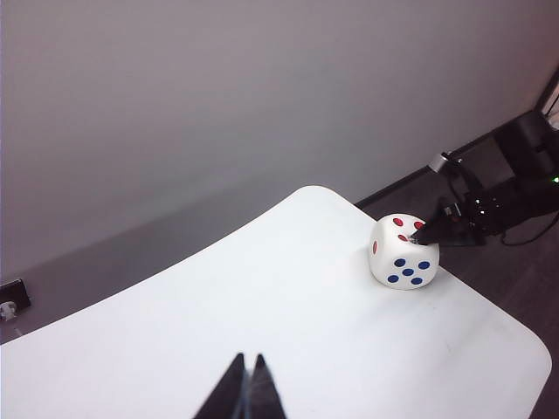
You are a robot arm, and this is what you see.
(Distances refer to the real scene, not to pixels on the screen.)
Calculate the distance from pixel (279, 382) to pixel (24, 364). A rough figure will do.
I'd say 273 mm.
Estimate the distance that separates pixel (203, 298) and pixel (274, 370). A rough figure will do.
Straight line: 132 mm.
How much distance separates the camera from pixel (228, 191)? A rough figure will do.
It's about 1090 mm away.
